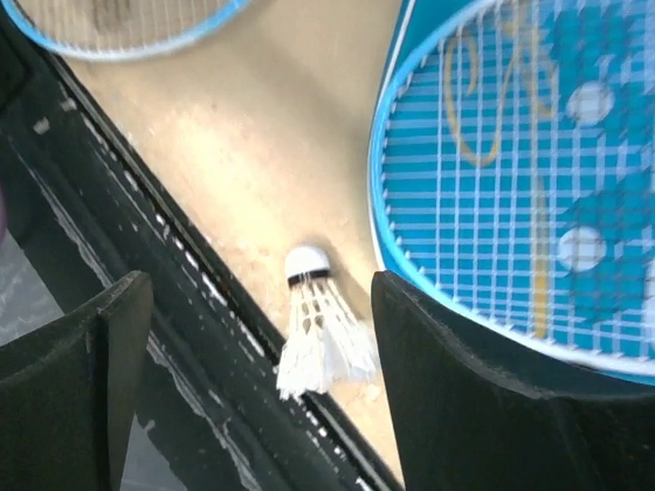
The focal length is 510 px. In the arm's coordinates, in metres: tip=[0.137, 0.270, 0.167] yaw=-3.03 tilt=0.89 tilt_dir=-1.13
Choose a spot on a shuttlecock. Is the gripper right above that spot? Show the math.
Shuttlecock: pixel (331, 351)
Where the gripper would land: (366, 237)
Offset right in the picture: about -0.008 m
Offset up in the picture: about -0.056 m
Picture right, in the arm's axes = (cos(yaw), sin(yaw)) = (cos(-3.03), sin(-3.03)) = (-0.994, -0.111)
Picture up, in the arm's axes = (-sin(yaw), cos(yaw)) = (0.111, -0.994)
Move = offset right * picture right + offset up * picture up = -0.008 * (-0.994, -0.111) + (-0.056) * (0.111, -0.994) = (0.002, 0.057) m
New position = tip + move = (0.137, 0.270) + (0.002, 0.057) = (0.139, 0.327) m
Distance to move = sqrt(0.002^2 + 0.057^2) = 0.057 m
Lined up (within 0.02 m)? 0.057 >= 0.02, so no
